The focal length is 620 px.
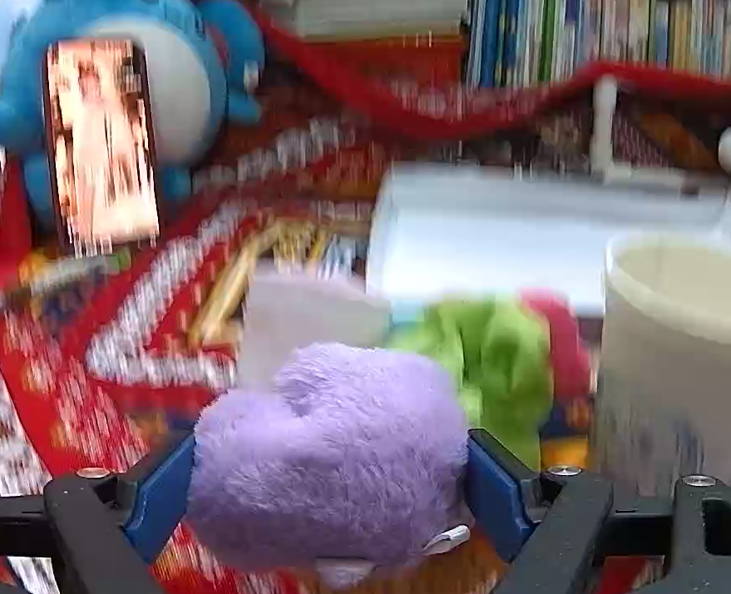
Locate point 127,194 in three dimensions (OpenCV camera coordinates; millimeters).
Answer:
(-172, -75, 423)

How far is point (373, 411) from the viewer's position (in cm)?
12.7

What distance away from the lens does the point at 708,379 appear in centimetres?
15.9

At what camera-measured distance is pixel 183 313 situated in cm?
34.7

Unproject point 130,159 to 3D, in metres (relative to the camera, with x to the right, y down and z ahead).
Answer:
(-0.171, -0.101, 0.423)

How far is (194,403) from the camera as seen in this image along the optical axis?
0.886 feet

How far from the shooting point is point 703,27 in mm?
587

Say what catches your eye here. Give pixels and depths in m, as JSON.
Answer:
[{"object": "green fluffy toy", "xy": [490, 350], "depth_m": 0.217}, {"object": "cream cup", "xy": [696, 350], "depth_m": 0.156}, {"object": "purple plush toy", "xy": [328, 460], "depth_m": 0.120}, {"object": "red patterned blanket", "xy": [18, 400], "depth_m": 0.259}]

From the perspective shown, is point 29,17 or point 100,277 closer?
point 100,277

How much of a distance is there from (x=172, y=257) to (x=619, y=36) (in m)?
0.522

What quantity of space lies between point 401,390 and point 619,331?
0.083m

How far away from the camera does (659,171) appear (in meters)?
0.611

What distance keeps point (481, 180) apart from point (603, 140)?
198mm

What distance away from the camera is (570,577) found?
68 mm

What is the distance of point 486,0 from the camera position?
1.869 ft

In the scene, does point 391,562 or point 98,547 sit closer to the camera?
point 98,547

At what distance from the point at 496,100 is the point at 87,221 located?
0.398m

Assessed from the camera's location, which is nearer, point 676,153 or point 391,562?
point 391,562
